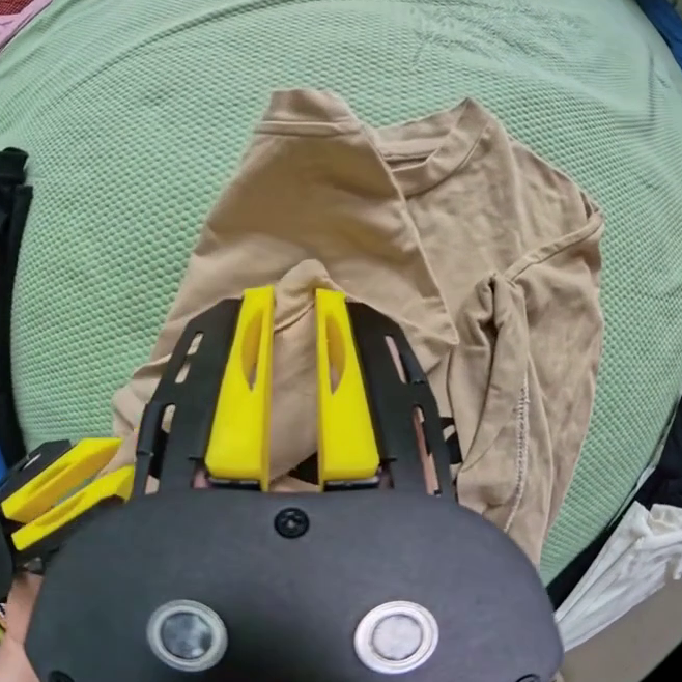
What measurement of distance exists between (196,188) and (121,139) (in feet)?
0.336

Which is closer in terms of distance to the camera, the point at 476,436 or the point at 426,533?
the point at 426,533

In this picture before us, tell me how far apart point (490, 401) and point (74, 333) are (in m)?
0.324

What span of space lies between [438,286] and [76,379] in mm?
298

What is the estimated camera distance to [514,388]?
175mm

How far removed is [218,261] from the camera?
0.164m

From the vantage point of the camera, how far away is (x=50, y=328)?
17.3cm

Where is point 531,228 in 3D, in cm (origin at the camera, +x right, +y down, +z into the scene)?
(14.5, -7.8, 18.2)

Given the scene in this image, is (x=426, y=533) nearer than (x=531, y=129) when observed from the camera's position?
Yes

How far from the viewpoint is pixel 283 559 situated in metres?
0.043

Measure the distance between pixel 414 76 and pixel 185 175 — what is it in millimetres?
200

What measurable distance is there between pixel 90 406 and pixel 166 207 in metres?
0.180

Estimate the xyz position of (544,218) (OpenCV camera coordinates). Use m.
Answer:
(0.161, -0.087, 0.181)

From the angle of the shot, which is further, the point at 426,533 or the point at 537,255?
the point at 537,255

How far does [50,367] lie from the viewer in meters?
0.178

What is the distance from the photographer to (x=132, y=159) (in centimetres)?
16.1

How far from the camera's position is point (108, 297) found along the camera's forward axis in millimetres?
174

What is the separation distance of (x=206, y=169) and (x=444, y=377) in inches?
8.65

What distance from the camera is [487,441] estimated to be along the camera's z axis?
0.602ft

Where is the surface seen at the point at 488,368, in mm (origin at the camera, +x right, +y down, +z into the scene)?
(98, 20, 180)

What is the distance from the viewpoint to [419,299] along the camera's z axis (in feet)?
0.600
